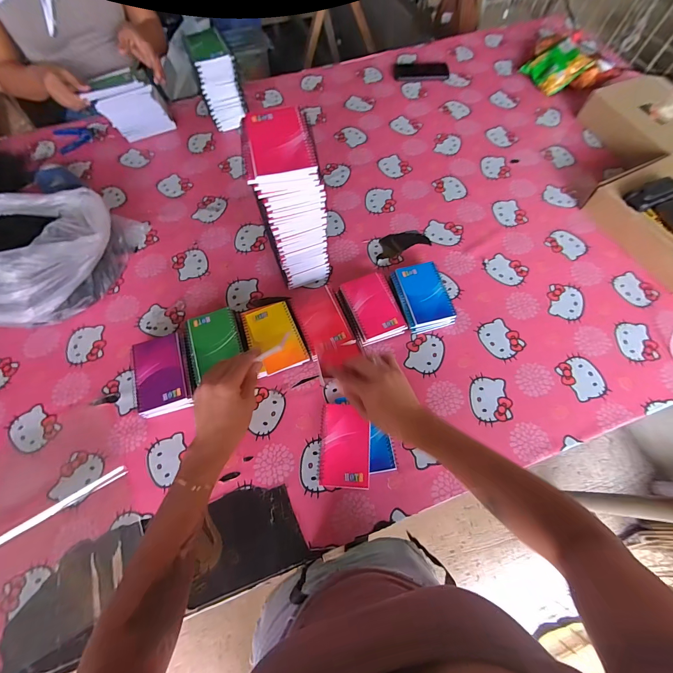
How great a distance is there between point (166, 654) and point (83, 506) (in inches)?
12.82

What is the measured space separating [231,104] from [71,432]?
0.868m

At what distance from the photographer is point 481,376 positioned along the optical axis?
595 millimetres

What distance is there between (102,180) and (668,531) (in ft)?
7.675

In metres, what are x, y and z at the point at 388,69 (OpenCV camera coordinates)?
(0.169, -0.871, 1.025)

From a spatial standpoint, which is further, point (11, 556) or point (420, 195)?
point (420, 195)

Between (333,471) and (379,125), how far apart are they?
0.922 m

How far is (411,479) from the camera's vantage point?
523 millimetres

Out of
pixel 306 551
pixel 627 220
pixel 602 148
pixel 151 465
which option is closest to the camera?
pixel 306 551

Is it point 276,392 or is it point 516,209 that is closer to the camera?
point 276,392

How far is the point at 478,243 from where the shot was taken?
0.724 meters

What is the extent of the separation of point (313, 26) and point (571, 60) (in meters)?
1.670

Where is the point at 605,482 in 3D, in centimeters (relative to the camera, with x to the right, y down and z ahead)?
(119.7, 64.8, 139.9)

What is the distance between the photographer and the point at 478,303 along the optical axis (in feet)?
2.150

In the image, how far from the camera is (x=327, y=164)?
83.6 centimetres

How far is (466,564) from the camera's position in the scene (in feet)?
4.106

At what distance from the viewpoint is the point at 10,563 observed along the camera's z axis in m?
0.488

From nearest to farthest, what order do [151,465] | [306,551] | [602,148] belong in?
[306,551] < [151,465] < [602,148]

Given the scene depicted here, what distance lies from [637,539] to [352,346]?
170.6 cm

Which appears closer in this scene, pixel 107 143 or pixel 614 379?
pixel 614 379

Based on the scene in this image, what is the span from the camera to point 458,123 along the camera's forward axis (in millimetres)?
906

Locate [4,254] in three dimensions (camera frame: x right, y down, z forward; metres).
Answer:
(-0.550, -0.136, 0.521)

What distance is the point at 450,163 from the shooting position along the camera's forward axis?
0.838 m
